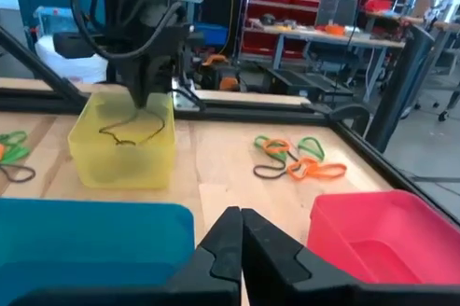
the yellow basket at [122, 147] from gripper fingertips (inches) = 10.6
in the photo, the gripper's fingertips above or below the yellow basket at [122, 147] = below
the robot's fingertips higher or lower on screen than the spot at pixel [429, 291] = higher
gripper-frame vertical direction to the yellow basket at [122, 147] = down
